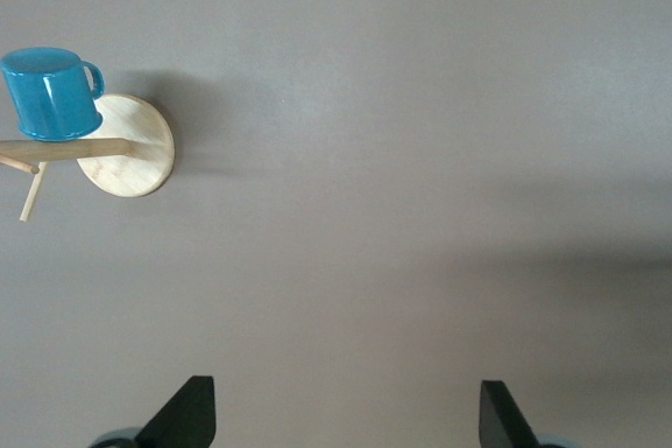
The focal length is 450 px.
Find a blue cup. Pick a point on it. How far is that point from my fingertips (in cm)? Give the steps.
Where the fingertips would meet: at (348, 405), depth: about 16.4 cm
Blue cup: at (52, 96), depth: about 42.8 cm
Ahead = object depth - fingertip depth = 42.8 - 16.4 = 26.4 cm
Right of the fingertips: about -29.9 cm
Down from the fingertips: about -19.5 cm
Total distance = sqrt(ahead^2 + right^2 + down^2) = sqrt(26.4^2 + (-29.9)^2 + (-19.5)^2) = 44.4 cm
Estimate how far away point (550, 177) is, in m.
0.56
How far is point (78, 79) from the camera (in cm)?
44.0
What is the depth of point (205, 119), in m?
0.57
